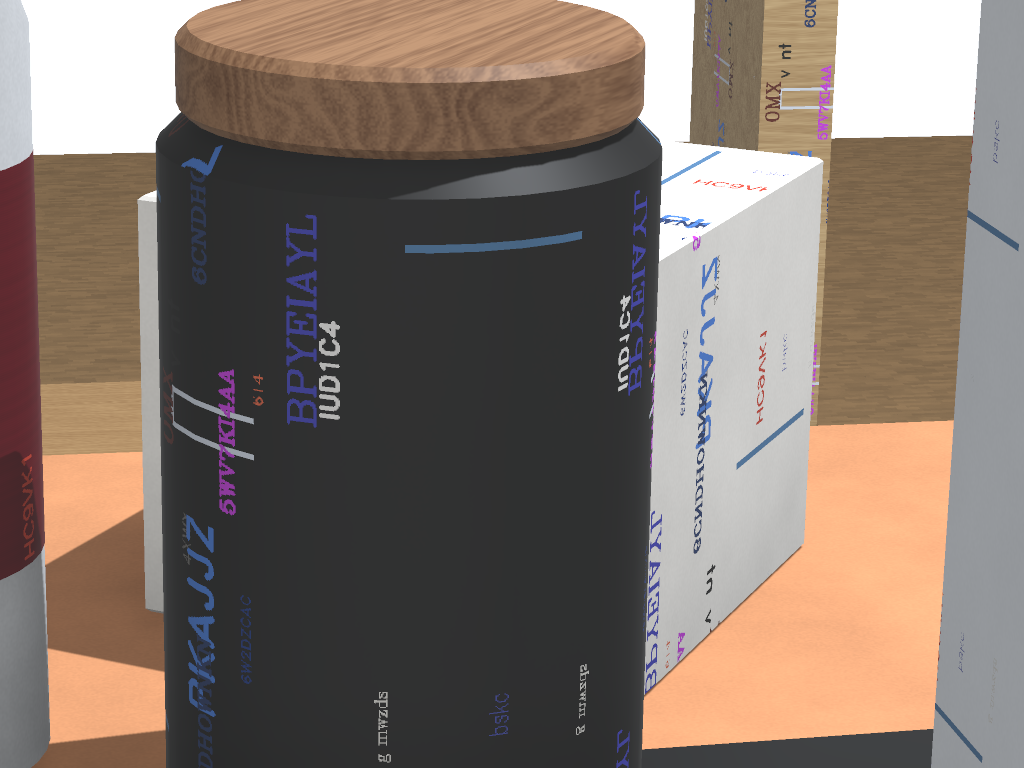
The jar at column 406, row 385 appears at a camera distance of 47.4 cm.
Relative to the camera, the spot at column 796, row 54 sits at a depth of 254.3 cm.
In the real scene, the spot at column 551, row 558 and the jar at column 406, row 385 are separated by 4.1 cm, point to point.
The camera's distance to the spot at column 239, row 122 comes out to 47.5 cm.
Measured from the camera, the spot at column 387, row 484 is 47.9 cm away.
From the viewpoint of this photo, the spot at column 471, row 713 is 49.3 cm away.
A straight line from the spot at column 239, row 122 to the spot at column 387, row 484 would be 6.3 cm long.
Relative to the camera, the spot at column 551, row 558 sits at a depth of 49.1 cm.
